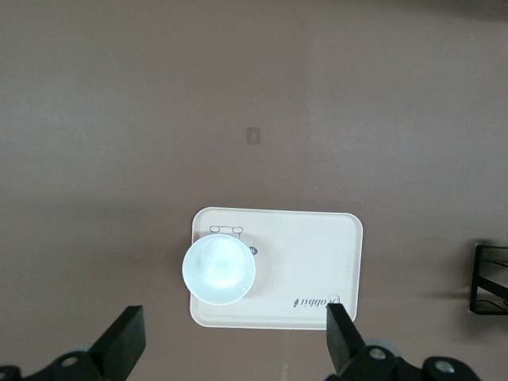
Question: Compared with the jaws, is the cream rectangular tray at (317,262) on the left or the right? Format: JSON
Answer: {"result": "right"}

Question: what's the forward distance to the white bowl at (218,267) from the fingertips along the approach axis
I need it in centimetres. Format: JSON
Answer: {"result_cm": 37.0}

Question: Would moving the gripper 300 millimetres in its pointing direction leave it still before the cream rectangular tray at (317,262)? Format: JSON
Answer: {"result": true}

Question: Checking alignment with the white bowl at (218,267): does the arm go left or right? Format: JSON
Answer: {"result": "left"}

